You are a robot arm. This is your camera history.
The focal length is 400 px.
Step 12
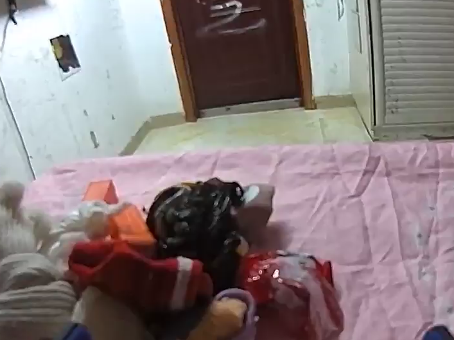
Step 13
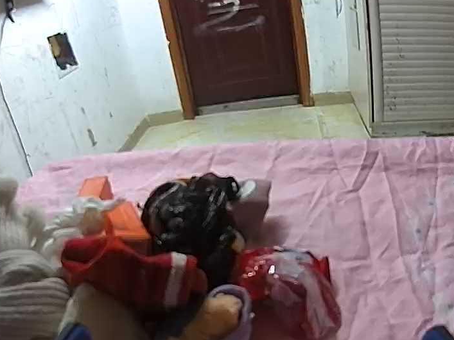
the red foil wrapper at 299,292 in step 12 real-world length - 6.6 centimetres
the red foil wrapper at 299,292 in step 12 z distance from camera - 20.6 centimetres
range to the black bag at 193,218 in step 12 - 24.4 centimetres
